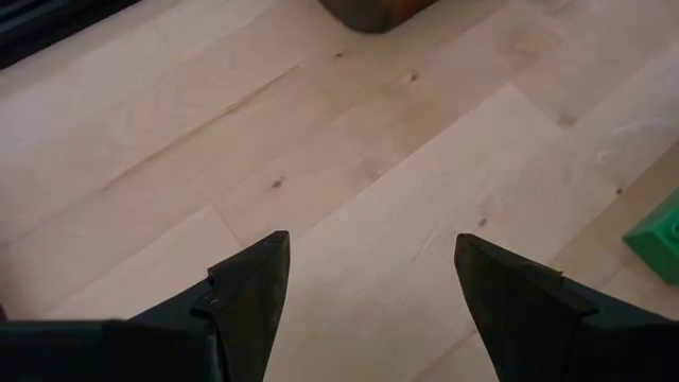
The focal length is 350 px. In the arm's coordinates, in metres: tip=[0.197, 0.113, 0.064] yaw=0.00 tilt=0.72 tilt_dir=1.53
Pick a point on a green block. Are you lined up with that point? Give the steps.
Green block: at (657, 236)
Going straight down, the gripper lands at: (355, 285)
Gap right in the picture ~ 0.154 m
Gap up in the picture ~ 0.022 m
Picture right, in the arm's axes = (cos(yaw), sin(yaw)) = (cos(0.00), sin(0.00)) = (1.000, 0.000)
Picture up, in the arm's axes = (-sin(yaw), cos(yaw)) = (0.000, 1.000)
Move = gap right * picture right + gap up * picture up = 0.154 * (1.000, 0.000) + 0.022 * (0.000, 1.000) = (0.154, 0.022) m
New position = tip + move = (0.197, 0.113) + (0.154, 0.022) = (0.351, 0.135) m
Distance to move = sqrt(0.154**2 + 0.022**2) = 0.156 m
Lined up (within 0.02 m)? 0.156 >= 0.02, so no
